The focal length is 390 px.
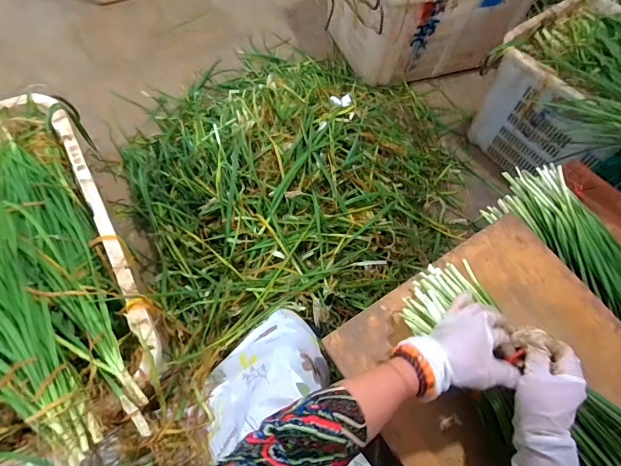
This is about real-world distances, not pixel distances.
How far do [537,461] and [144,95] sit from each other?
56.94 inches

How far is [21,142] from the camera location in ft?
2.64

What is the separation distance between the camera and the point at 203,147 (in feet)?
3.39

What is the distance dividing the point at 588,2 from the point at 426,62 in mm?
460

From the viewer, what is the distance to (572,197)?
731mm

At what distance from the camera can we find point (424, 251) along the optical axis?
3.451 feet

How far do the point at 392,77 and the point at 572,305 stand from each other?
102.3cm

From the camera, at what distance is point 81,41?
4.863 feet

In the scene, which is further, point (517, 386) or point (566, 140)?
point (566, 140)

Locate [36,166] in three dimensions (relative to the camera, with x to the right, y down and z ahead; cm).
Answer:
(-52.6, -12.9, 75.9)

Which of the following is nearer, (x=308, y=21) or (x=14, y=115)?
(x=14, y=115)

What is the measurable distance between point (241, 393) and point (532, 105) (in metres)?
0.99

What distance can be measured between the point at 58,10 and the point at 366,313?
1761 millimetres

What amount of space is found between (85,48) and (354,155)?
3.804 feet

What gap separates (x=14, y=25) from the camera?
4.947 ft

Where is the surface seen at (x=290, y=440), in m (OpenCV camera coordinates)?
(-0.016, 0.163, 0.307)

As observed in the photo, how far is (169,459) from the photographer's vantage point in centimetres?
57.0

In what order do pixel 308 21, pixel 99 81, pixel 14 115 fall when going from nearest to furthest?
pixel 14 115
pixel 99 81
pixel 308 21

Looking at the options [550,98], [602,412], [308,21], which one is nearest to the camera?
[602,412]

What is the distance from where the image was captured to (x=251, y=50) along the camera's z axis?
1.49m

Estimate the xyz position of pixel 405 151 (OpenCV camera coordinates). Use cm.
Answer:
(28.8, -24.6, 116.6)

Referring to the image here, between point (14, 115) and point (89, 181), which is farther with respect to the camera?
point (14, 115)

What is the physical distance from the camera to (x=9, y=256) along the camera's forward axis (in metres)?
0.67
